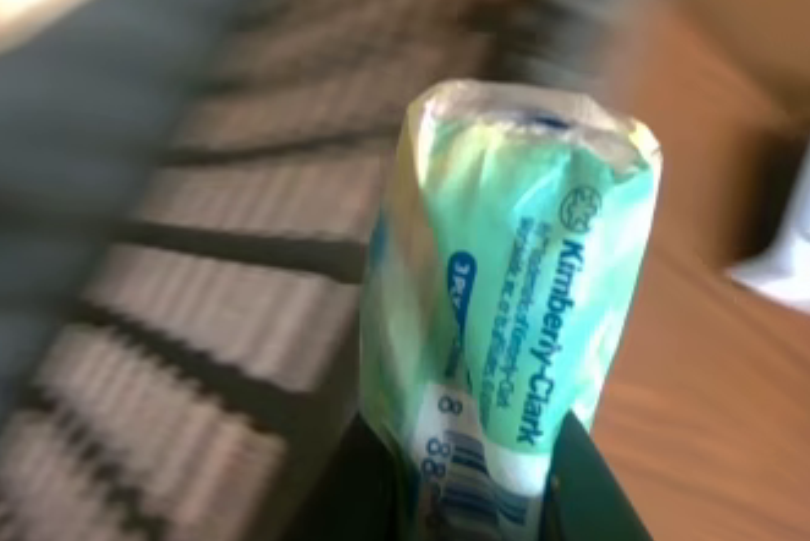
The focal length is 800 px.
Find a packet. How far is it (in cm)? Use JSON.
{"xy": [510, 243], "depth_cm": 7.0}
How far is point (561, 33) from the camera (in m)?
0.17
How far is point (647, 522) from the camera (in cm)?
53.3
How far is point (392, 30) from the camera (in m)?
0.23
